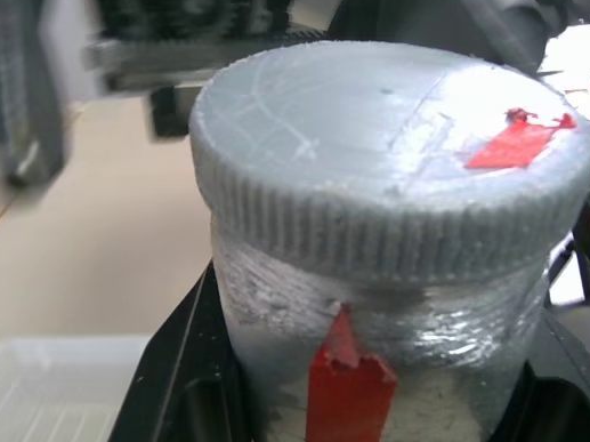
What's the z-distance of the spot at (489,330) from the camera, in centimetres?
5.3 centimetres.
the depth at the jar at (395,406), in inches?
2.2 inches.
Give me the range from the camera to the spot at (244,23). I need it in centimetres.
10.1 centimetres.
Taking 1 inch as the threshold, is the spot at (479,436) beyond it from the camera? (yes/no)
Yes.
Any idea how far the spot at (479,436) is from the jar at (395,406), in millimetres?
17 millimetres.
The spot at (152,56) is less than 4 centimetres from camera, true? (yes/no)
No.
